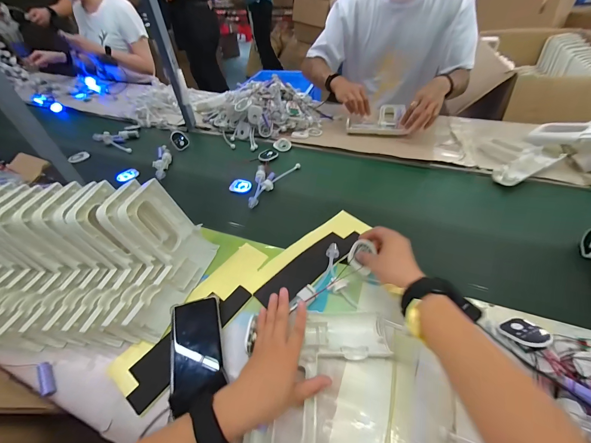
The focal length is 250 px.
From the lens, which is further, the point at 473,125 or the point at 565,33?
the point at 565,33

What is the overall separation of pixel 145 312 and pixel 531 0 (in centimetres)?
274.3

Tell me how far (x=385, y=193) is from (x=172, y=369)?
2.225 ft

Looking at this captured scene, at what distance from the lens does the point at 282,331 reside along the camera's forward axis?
35.3 cm

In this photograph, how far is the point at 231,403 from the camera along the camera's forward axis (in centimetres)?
29.0

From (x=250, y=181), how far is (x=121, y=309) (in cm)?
43.1

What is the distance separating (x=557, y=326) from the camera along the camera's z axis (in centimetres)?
39.4

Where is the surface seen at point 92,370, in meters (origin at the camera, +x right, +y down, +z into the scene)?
(-0.313, 0.231, 0.394)

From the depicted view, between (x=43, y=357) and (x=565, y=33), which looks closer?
(x=43, y=357)

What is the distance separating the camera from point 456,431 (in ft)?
1.052

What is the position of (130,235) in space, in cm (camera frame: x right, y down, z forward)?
(-26.4, 2.2, 40.8)

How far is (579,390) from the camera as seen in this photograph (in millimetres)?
298

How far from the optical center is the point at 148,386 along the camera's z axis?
14.37 inches

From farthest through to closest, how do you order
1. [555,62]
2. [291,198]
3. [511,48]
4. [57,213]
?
[511,48]
[555,62]
[291,198]
[57,213]

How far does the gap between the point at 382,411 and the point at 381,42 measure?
112.2cm

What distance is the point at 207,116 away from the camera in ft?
3.163

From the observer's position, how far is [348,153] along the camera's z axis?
79.4cm

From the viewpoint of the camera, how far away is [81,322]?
384 mm

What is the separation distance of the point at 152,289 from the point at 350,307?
33.0 cm

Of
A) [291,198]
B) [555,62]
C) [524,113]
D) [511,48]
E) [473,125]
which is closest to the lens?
[291,198]

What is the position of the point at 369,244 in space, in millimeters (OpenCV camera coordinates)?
(122, 38, 420)

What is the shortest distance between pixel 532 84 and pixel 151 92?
4.766ft

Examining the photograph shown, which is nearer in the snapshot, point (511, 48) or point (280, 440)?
point (280, 440)
